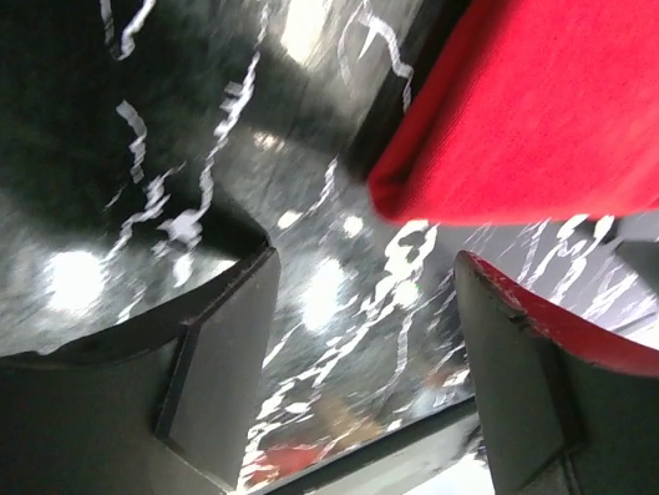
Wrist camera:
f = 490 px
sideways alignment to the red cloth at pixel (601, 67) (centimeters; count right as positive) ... 8
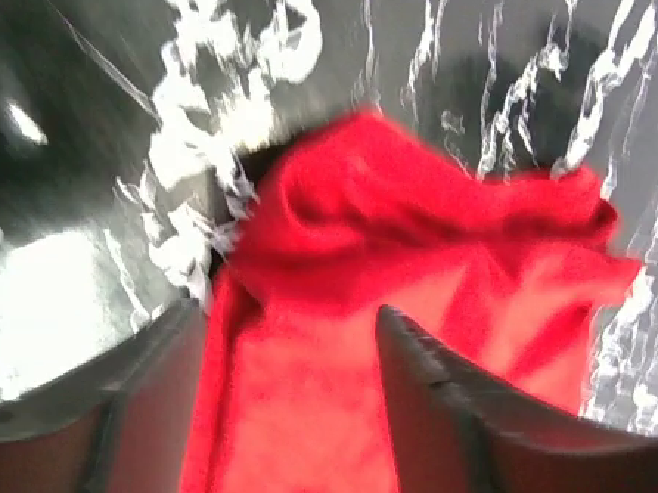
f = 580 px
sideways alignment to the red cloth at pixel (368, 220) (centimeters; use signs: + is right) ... 3
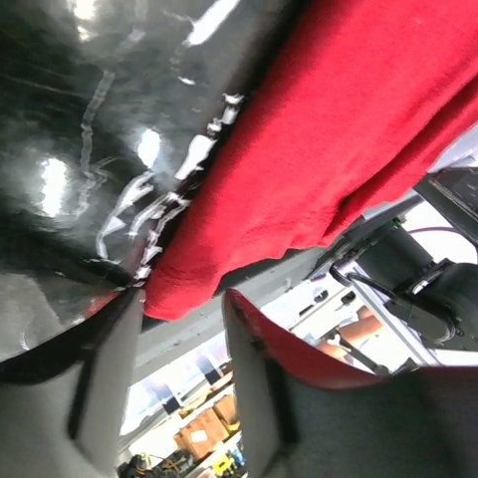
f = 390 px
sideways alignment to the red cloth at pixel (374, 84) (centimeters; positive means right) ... 6
